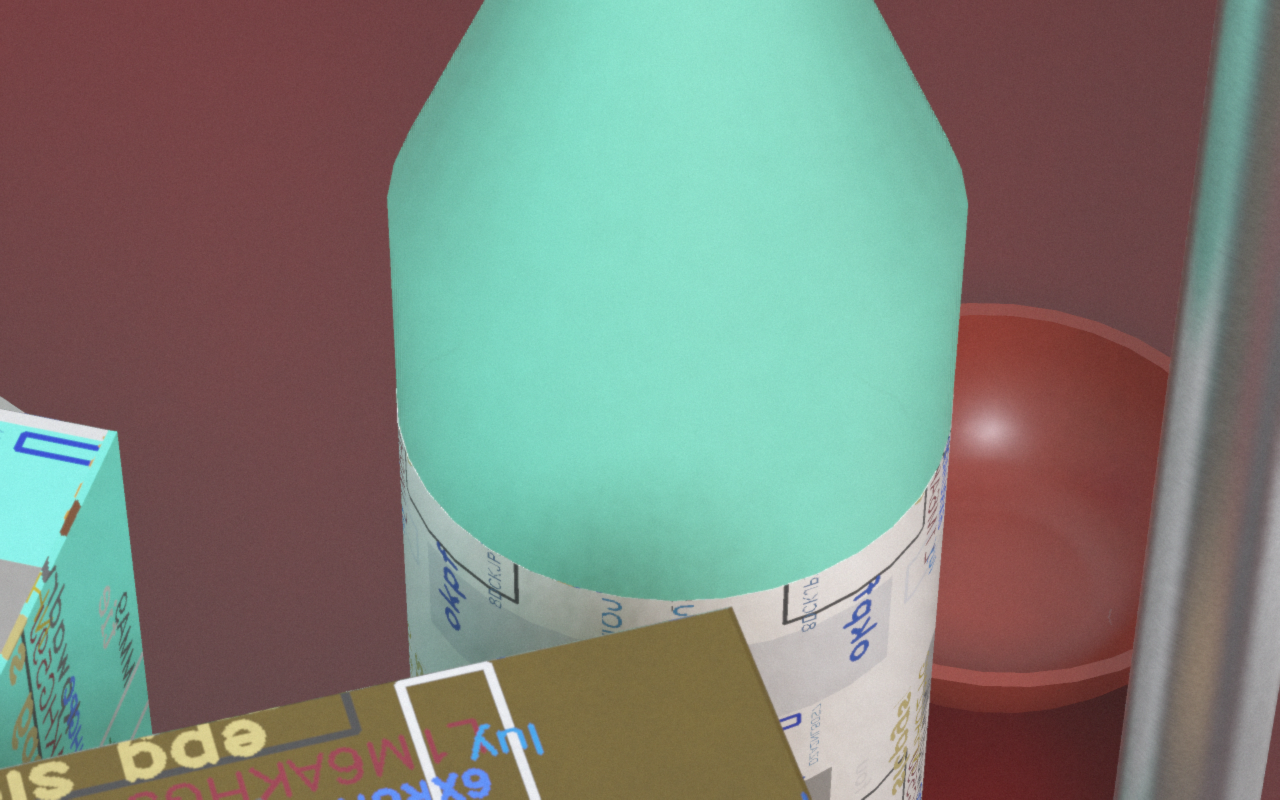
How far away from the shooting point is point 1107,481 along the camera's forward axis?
78.7 centimetres

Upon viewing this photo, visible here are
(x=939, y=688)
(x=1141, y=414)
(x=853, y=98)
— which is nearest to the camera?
(x=853, y=98)

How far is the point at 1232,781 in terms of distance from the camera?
24.83 inches

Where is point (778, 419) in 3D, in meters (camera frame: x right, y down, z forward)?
(0.017, 0.002, 0.557)

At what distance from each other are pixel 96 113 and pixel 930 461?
1.044 feet

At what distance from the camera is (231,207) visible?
0.848m

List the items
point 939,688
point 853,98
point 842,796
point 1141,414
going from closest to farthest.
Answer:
point 853,98, point 842,796, point 939,688, point 1141,414

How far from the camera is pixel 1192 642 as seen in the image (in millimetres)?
609

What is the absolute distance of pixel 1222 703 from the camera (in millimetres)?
617

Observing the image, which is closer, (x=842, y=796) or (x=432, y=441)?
(x=432, y=441)

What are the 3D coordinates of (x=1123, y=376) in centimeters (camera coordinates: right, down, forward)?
(8.6, -0.4, 78.4)

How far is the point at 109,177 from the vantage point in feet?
2.800

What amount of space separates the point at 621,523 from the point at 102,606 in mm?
69

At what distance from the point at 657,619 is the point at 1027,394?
0.223 m

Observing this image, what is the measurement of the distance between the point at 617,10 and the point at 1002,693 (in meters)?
0.226

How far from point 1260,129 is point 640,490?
0.091 meters

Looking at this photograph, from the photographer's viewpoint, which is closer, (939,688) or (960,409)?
(939,688)

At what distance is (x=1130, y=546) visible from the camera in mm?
780

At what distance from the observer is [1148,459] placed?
78.2cm

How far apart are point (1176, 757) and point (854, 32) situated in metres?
0.134

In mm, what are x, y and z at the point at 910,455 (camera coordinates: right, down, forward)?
(36, 7, 582)

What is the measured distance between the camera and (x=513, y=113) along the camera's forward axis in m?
0.548

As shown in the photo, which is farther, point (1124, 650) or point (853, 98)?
point (1124, 650)
